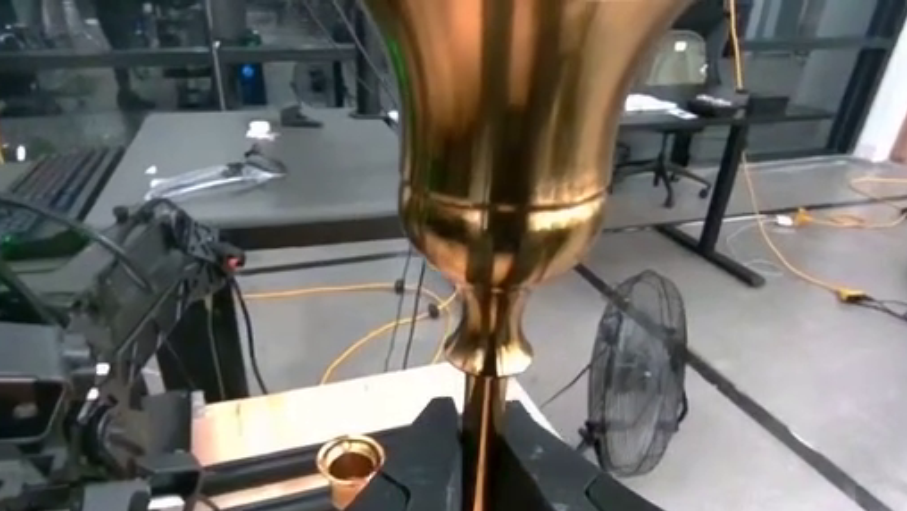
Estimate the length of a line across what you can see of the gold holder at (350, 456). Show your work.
Physical size ≈ 3.1 cm
Edge pixels: (329, 481), (372, 438)
Size in pixels = sqrt((372 - 329)^2 + (481 - 438)^2) = 61 px
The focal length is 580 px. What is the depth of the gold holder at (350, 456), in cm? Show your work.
Distance = focal length * physical size / size in pixels = 580 * 3.1 / 61 = 29.5 cm
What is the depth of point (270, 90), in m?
3.57
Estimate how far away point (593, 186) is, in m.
0.08
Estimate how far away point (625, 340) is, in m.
1.53
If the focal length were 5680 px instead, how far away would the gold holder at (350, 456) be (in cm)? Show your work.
Distance = focal length * physical size / size in pixels = 5680 * 3.1 / 61 = 288.7 cm
